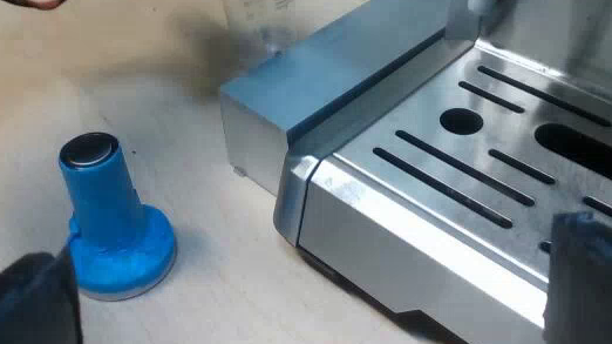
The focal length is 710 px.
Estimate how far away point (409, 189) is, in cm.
28.7
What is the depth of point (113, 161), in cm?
29.5
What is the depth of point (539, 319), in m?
0.244
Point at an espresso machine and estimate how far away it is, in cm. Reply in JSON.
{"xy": [477, 106], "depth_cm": 32.5}
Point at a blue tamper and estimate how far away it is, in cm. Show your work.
Pixel: (123, 247)
Edges: (94, 132), (135, 295)
Span in pixels = sqrt((135 - 94)^2 + (295 - 132)^2) = 168 px
Actual span ≈ 7.6 cm
Depth = focal length * actual span / span in pixels = 710 * 7.6 / 168 = 32.1 cm
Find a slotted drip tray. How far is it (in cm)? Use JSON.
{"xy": [495, 149], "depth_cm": 30.3}
